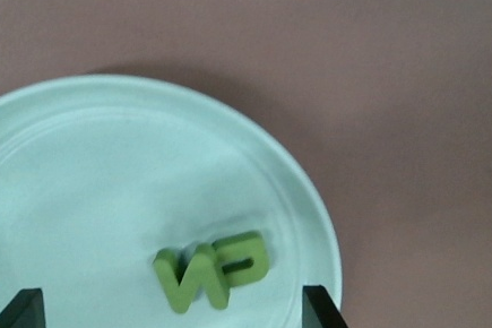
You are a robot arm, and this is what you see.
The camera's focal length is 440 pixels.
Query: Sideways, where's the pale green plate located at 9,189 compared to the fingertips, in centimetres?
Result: Left by 8 cm.
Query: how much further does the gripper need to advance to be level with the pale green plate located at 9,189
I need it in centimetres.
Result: 4 cm.
